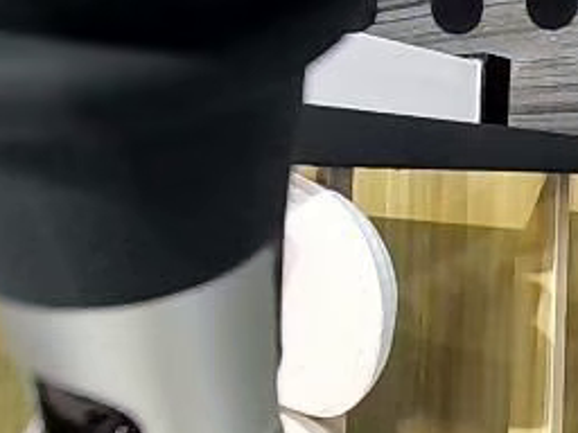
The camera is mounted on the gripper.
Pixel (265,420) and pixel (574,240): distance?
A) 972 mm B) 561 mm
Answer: B
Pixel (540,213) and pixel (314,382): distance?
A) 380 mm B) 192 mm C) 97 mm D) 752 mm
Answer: B
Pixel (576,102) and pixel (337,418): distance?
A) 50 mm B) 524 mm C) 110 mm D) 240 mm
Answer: B
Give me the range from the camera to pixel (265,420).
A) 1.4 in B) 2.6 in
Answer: B
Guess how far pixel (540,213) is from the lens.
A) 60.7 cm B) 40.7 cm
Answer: B
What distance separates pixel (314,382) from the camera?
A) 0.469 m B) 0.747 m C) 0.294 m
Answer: C
